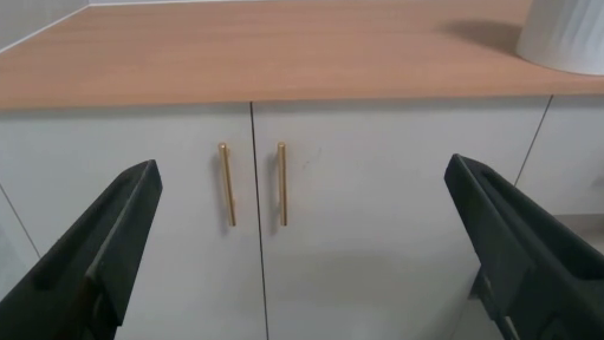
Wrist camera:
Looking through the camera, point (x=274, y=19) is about 82cm away.
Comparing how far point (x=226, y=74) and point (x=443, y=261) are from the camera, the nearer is point (x=226, y=74).
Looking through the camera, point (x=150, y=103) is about 49cm away.
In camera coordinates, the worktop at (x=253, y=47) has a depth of 64cm.
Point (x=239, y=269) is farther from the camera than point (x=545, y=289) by 63cm.
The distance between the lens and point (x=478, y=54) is 62cm.
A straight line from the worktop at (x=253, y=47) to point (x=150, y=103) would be 22cm long.
